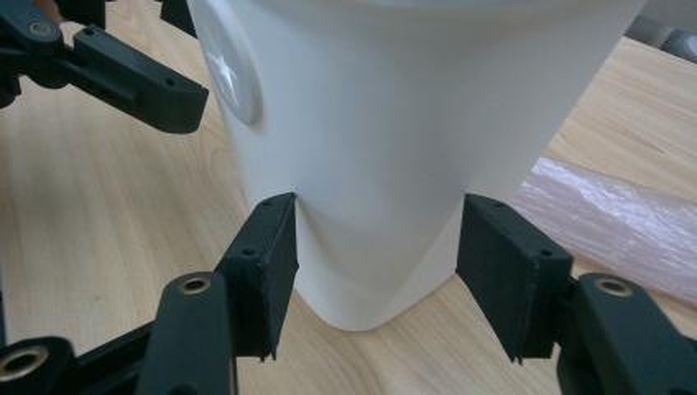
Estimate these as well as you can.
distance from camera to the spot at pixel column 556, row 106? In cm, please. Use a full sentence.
The camera is separated from the spot at pixel column 556, row 106 by 10.2 cm.
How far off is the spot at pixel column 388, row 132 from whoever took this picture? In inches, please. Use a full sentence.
The spot at pixel column 388, row 132 is at a depth of 3.8 in.
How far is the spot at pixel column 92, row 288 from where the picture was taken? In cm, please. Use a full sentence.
Measured from the camera, the spot at pixel column 92, row 288 is 17.8 cm away.
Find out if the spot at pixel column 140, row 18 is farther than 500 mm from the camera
nope
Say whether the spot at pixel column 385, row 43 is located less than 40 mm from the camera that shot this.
nope
